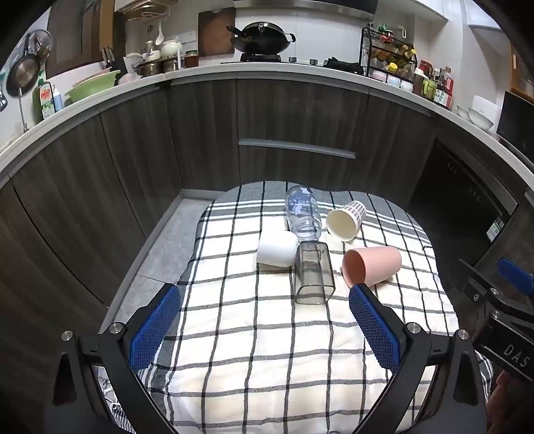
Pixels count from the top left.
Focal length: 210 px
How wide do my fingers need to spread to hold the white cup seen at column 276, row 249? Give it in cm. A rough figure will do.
Somewhere near 6 centimeters.
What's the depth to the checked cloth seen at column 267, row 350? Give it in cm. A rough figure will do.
It's about 26 centimeters away.
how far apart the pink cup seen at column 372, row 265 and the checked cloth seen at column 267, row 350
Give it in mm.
I'd say 214 millimeters.
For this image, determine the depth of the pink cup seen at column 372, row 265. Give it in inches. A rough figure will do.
I'd say 12 inches.
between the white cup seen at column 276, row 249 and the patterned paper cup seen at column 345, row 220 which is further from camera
The patterned paper cup, it's more distant.
